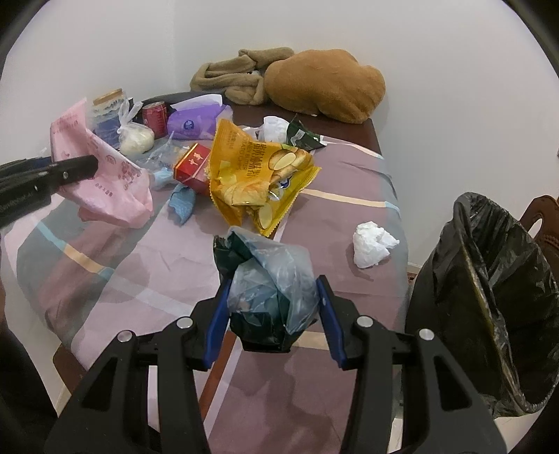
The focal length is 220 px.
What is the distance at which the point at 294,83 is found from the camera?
0.554 metres

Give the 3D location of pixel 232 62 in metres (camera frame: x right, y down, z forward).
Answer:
(-0.167, -0.634, 0.632)

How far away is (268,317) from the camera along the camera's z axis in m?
0.093

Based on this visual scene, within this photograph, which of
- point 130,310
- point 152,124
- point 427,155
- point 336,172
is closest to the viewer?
point 130,310

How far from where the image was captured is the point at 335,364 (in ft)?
0.465

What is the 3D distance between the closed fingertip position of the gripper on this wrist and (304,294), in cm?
3.3

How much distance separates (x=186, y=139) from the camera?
16.72 inches

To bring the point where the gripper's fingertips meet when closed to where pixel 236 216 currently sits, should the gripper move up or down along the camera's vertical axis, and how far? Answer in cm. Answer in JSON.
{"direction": "up", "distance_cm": 4.8}

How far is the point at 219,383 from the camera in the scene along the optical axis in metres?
0.127

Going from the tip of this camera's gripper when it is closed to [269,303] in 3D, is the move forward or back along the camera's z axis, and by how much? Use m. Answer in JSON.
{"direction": "back", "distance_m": 0.034}

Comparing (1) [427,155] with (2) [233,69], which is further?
(1) [427,155]

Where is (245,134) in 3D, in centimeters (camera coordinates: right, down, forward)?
(-3.4, -10.0, 21.5)

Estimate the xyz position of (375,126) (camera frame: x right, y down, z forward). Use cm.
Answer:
(39.9, -40.6, 72.7)

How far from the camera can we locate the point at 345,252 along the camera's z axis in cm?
22.6

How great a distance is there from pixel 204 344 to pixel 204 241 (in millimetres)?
172

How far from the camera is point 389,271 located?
0.668ft

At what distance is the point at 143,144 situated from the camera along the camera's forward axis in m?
0.372

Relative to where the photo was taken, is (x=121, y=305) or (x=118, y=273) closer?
(x=121, y=305)

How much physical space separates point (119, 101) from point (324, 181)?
530 mm

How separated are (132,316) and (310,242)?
200mm

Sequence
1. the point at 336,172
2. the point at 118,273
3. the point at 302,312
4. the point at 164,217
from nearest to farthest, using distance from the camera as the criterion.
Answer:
the point at 302,312 → the point at 118,273 → the point at 164,217 → the point at 336,172

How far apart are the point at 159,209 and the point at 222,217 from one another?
0.093 m

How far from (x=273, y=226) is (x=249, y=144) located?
0.302 feet

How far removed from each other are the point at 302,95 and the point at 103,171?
61.1 cm

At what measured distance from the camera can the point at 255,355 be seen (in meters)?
0.147

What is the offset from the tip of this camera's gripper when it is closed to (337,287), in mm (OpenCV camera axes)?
(57, 21, 65)

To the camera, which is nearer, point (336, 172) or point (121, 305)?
point (121, 305)
